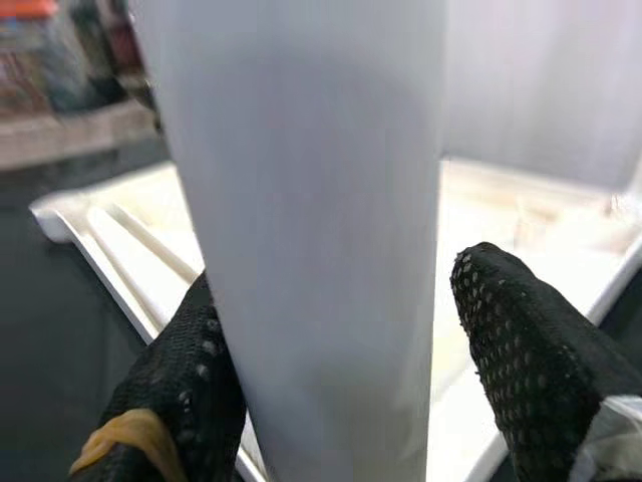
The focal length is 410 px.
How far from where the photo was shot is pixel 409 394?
6.9cm

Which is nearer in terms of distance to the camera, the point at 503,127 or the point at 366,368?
the point at 366,368

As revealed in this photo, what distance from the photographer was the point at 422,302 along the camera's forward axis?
0.06 m

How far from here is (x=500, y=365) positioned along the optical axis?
0.07 metres

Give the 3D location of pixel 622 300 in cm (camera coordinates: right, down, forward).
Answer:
(21.0, 4.5, 28.0)

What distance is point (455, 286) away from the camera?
0.307 ft

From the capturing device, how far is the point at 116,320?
0.32 metres

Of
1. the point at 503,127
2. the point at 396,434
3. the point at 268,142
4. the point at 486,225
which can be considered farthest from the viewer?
the point at 503,127

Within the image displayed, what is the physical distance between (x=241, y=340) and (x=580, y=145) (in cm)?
47.7

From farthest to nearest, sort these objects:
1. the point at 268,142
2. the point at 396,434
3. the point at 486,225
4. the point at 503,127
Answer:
the point at 503,127, the point at 486,225, the point at 396,434, the point at 268,142

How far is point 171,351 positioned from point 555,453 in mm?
60

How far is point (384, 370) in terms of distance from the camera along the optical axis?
0.06 m

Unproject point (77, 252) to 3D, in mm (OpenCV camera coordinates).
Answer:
(-249, 18, 413)

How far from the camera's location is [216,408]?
2.49 inches

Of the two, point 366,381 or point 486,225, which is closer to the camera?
point 366,381

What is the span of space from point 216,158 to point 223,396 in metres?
0.04

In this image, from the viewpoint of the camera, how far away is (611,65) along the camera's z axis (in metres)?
0.38

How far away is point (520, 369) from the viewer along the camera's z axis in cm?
6.8

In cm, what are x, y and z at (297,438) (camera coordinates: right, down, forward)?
(-0.4, 3.3, 6.6)

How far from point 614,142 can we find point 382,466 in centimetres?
45.0

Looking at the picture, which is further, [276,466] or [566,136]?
[566,136]

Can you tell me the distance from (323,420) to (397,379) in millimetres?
13

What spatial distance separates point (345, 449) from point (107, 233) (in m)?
0.37
